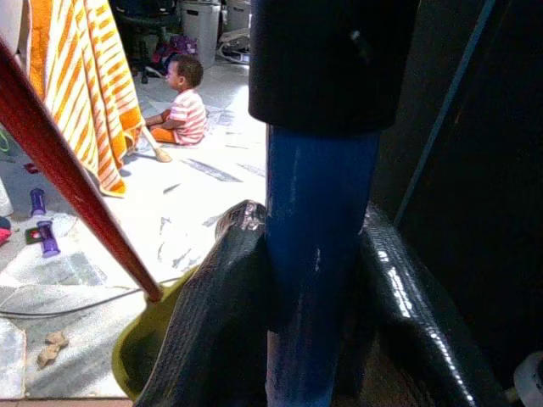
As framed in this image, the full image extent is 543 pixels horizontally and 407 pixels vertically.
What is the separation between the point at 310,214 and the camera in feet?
0.201

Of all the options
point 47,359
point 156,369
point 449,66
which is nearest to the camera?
point 156,369

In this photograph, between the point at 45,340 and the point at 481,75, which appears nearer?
the point at 481,75

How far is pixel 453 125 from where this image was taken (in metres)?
0.487

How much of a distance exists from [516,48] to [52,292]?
120.3 centimetres

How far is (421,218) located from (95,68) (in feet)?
3.770

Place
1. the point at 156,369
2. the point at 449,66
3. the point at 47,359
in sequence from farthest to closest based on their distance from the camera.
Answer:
the point at 47,359 → the point at 449,66 → the point at 156,369

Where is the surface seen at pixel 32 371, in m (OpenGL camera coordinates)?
(-0.572, -0.414, -0.824)

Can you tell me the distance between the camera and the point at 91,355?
868 mm

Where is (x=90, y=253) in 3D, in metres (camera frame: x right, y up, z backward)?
(-0.604, -0.182, -1.142)

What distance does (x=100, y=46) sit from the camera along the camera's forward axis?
117.0 cm

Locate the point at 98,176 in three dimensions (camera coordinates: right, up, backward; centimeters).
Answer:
(-65.7, 8.7, -130.4)

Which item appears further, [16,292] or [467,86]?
[16,292]

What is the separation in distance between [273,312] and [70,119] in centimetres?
129.0

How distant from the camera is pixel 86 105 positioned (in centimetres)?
117.5

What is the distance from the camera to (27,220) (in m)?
1.235

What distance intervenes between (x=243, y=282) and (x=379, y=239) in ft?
0.093

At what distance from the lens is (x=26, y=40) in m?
1.026

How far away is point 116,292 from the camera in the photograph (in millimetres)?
1027

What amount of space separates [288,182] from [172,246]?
1.219 m

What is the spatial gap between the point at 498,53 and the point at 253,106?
0.501 meters

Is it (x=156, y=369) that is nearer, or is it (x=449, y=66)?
(x=156, y=369)

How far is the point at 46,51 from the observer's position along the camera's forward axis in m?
1.034
